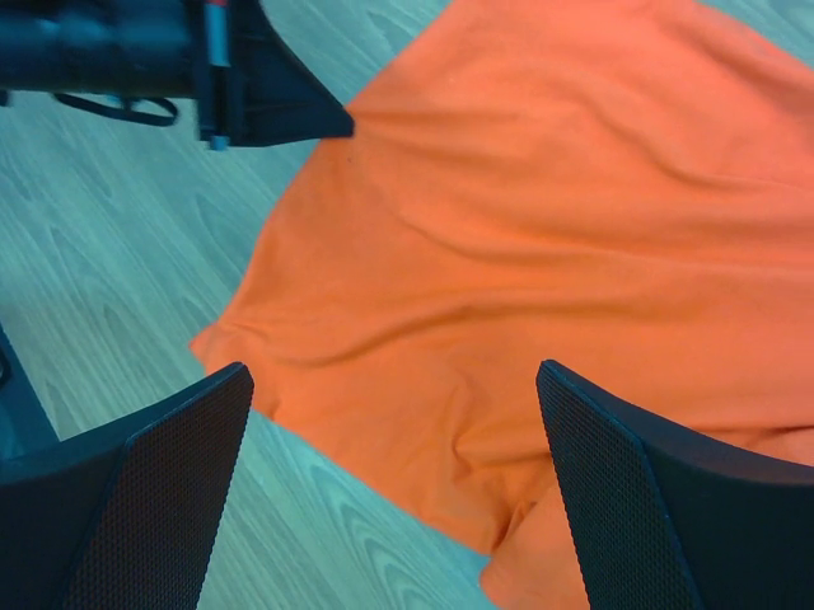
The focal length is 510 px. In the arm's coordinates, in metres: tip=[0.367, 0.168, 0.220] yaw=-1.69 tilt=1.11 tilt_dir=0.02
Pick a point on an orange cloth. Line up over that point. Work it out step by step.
Orange cloth: at (572, 181)
Going straight down, the gripper lands at: (487, 399)
Error right in the image ≈ 0.067 m
Error up in the image ≈ 0.148 m
Image right, in the arm's axes = (cos(yaw), sin(yaw)) = (cos(-1.69), sin(-1.69)) = (-0.119, -0.993)
Image up, in the arm's axes = (-sin(yaw), cos(yaw)) = (0.993, -0.119)
Move = error right × image right + error up × image up = 0.067 × (-0.119, -0.993) + 0.148 × (0.993, -0.119) = (0.139, -0.084) m
Target = tip + move = (0.367, 0.168) + (0.139, -0.084) = (0.506, 0.084) m
Distance to move = √(0.139² + (-0.084)²) = 0.162 m
Lined up to begin with (within 0.02 m)? 0.162 ≥ 0.02, so no
